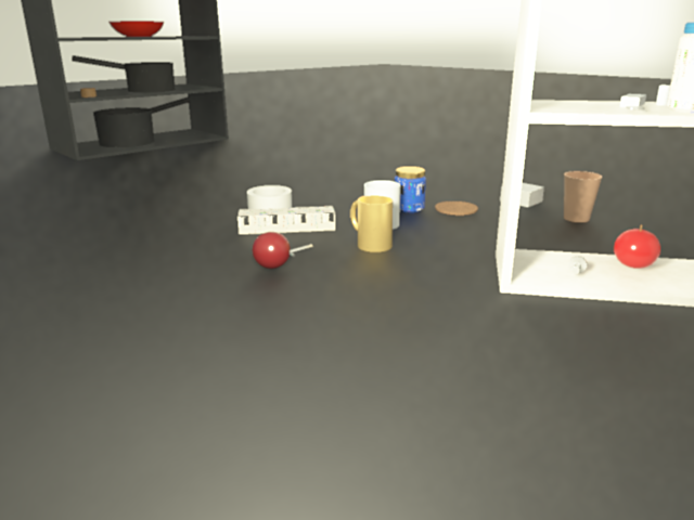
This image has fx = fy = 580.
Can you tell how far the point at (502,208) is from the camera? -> Around 100.3 cm.
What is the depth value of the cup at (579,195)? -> Around 123.9 cm.
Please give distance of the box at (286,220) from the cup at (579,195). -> Around 62.8 cm.
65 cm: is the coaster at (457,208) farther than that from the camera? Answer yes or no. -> Yes.
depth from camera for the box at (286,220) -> Around 120.2 cm.
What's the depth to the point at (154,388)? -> Around 68.6 cm.
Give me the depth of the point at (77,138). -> Around 229.0 cm.
